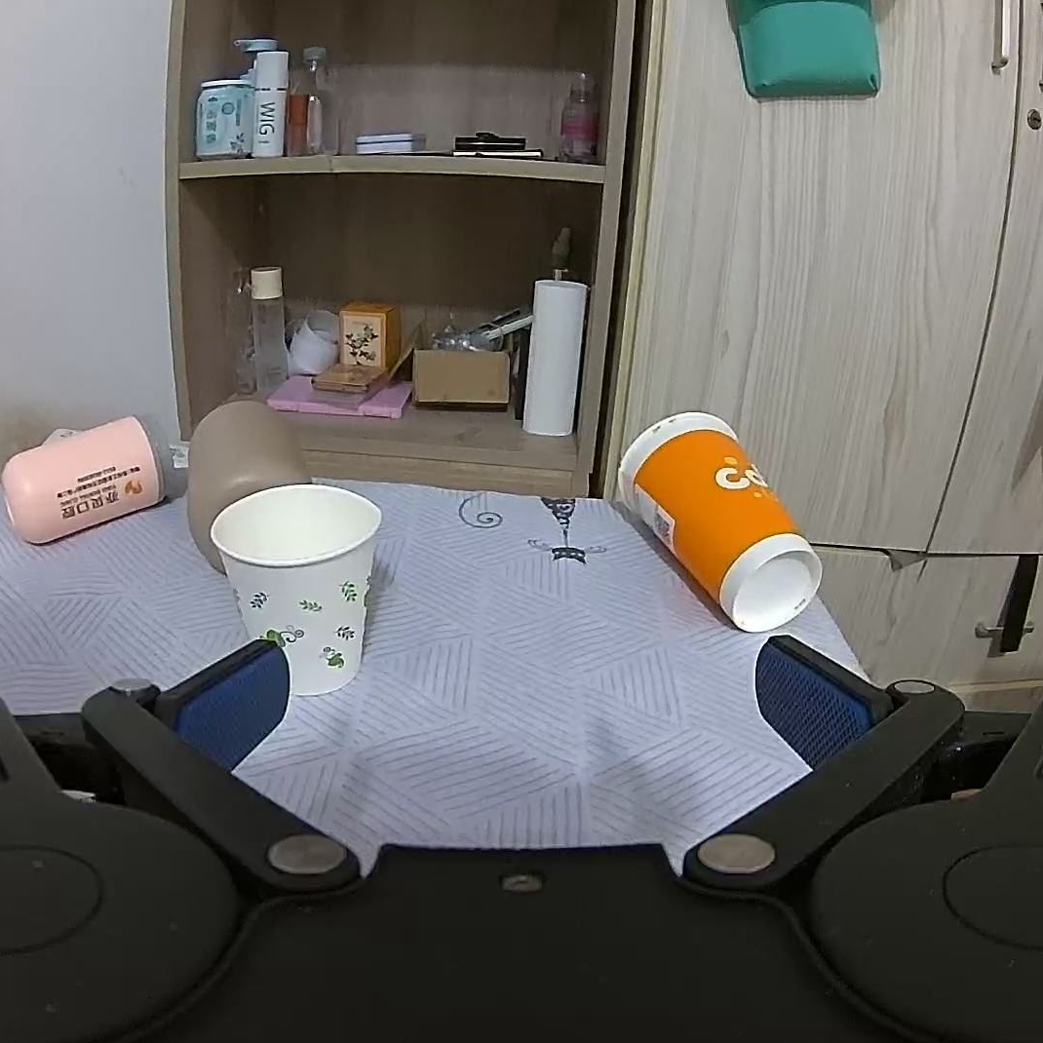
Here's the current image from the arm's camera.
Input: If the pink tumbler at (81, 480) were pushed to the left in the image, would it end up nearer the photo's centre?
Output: no
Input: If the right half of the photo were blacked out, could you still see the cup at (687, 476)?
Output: no
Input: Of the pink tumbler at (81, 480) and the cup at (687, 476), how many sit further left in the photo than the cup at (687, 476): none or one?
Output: one
